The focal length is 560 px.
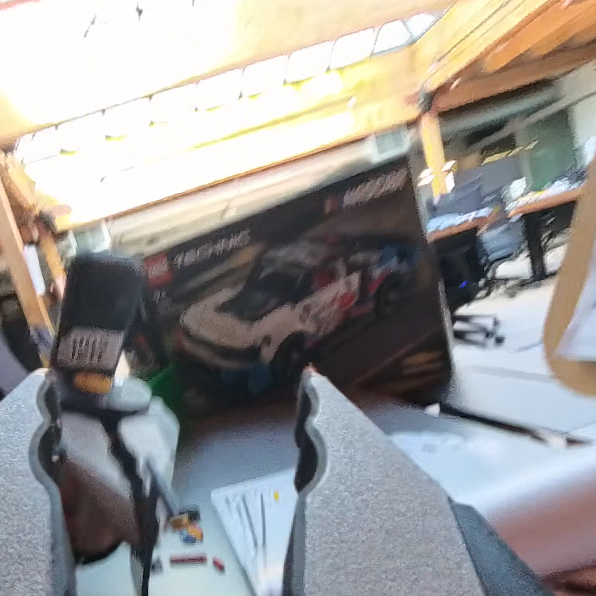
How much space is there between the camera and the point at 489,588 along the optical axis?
7.6cm

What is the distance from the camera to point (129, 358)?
2.777ft

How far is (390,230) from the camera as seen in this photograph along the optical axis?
744mm

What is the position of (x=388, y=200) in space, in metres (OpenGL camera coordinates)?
(0.093, 0.098, -0.740)

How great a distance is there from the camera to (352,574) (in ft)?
0.244

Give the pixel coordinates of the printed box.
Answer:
[298,294]

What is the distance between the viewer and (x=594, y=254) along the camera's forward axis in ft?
1.325

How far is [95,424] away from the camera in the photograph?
0.294 meters

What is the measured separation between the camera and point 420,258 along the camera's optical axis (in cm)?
74.0

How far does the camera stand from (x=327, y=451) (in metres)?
0.103
